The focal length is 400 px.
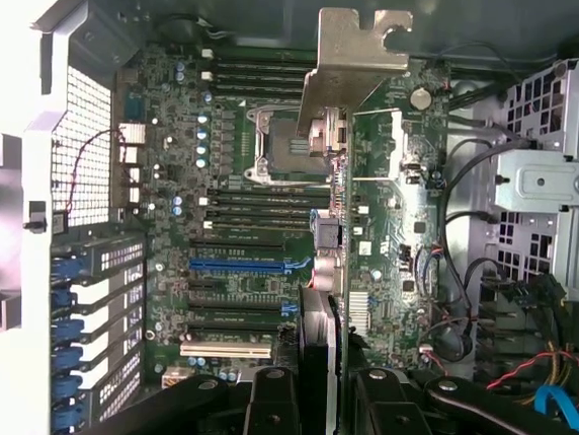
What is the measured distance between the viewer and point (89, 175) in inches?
12.11

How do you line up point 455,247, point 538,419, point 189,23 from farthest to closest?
point 455,247 > point 189,23 > point 538,419

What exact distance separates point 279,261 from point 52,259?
0.198m

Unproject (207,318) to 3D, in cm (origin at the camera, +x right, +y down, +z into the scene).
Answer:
(-8.0, 9.8, 38.8)

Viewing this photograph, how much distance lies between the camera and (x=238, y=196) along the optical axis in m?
0.381

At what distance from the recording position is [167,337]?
0.390 metres

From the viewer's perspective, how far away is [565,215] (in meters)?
0.307

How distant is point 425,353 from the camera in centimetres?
38.5

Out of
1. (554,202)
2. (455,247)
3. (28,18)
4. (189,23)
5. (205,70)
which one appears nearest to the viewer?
(28,18)

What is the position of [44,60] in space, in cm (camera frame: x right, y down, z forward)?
(-15.0, -9.6, 24.6)

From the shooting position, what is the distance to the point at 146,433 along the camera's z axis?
0.267 ft

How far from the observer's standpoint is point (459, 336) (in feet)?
1.249

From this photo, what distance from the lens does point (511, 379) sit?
31.0 cm

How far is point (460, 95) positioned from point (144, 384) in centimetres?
42.0

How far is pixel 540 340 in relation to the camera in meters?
0.313

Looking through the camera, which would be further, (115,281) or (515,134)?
(515,134)

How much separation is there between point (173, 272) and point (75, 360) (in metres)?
0.129

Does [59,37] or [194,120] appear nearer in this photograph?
[59,37]

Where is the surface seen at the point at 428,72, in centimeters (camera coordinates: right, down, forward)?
(13.3, -13.9, 37.8)

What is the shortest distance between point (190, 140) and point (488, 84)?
0.300 meters

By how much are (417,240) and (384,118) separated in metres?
0.123

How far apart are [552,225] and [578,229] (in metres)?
0.019
